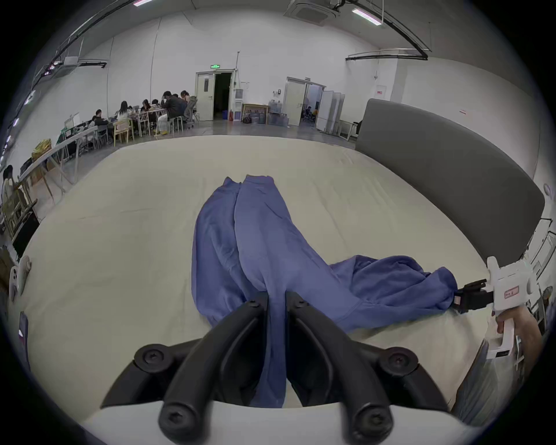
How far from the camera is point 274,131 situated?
4.498 metres

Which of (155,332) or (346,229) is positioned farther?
(346,229)

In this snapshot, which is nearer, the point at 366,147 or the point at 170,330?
the point at 170,330

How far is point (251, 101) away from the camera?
5.346m

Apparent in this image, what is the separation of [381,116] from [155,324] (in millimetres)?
1548

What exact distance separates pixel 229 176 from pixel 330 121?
681.1 cm

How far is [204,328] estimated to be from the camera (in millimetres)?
175

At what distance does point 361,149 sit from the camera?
120.8 centimetres

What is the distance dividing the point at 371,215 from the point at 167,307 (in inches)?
20.95

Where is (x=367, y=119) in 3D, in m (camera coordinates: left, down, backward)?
(-0.740, -0.857, -1.052)

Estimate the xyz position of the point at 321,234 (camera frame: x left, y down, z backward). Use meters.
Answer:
(-0.095, 0.024, -0.349)

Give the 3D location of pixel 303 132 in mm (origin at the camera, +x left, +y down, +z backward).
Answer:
(-882, -3193, -5194)

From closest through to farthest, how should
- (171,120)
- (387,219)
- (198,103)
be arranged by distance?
(387,219) → (171,120) → (198,103)

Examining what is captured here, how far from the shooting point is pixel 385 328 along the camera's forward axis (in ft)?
0.466

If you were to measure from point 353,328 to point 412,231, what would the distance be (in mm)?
464

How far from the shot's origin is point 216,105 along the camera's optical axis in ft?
17.773

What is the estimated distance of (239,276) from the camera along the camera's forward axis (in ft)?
0.782

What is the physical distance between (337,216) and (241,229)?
0.822 feet

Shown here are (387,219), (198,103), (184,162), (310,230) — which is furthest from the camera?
(198,103)

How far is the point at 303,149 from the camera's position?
3.038 ft

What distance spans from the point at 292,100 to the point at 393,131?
6582 millimetres

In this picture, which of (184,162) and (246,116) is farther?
(246,116)

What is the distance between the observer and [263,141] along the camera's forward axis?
37.66 inches
